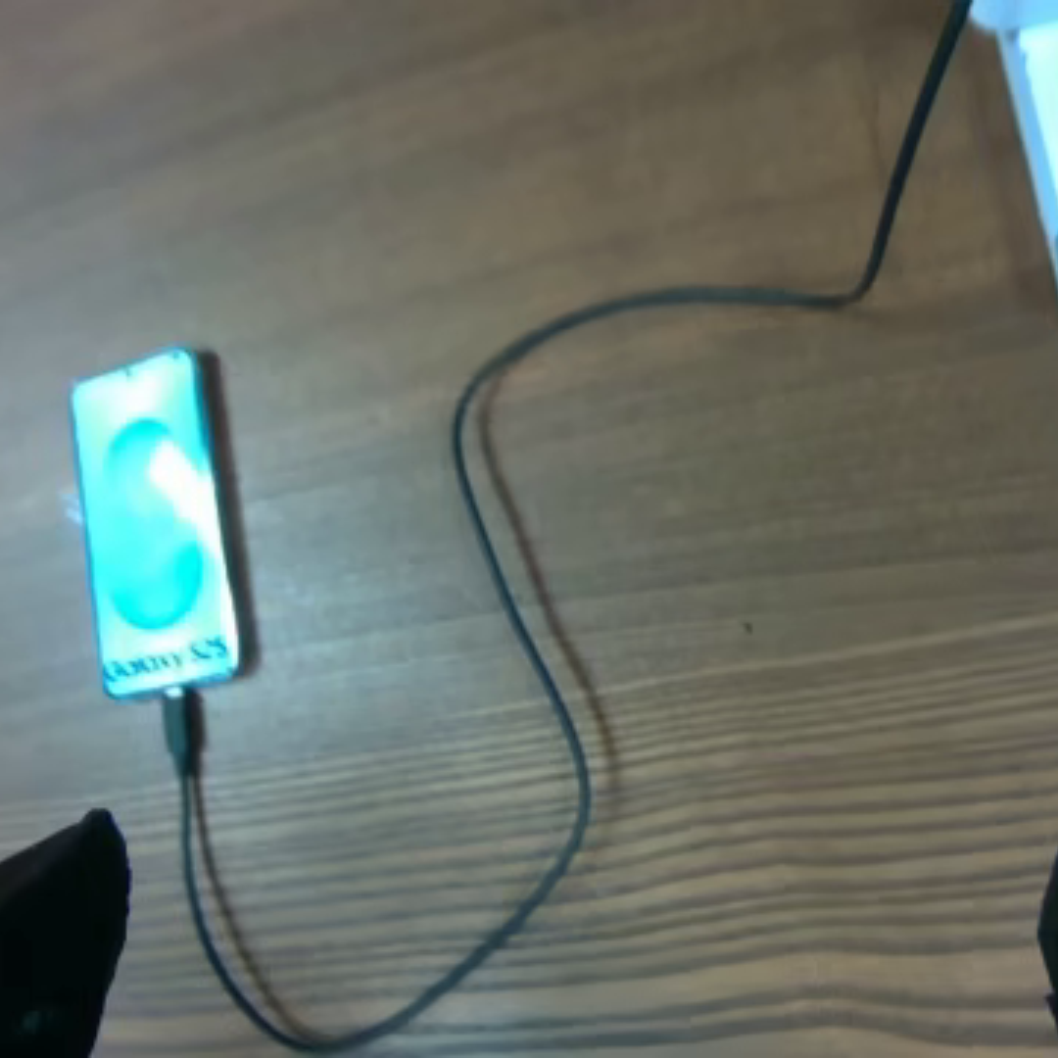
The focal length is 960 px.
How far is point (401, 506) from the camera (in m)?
0.389
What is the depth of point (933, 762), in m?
0.325
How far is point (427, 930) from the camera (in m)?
0.366
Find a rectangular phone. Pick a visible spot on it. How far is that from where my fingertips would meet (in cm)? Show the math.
Where the fingertips would meet: pixel (585, 876), depth ≈ 9.5 cm
Rectangular phone: pixel (142, 412), depth ≈ 41.8 cm
Forward = object depth - fingertip depth = 41.8 - 9.5 = 32.3 cm
Right of the fingertips ≈ -19.6 cm
Down from the fingertips ≈ -8.5 cm
Distance = sqrt(forward^2 + right^2 + down^2) = sqrt(32.3^2 + (-19.6)^2 + (-8.5)^2) = 38.7 cm
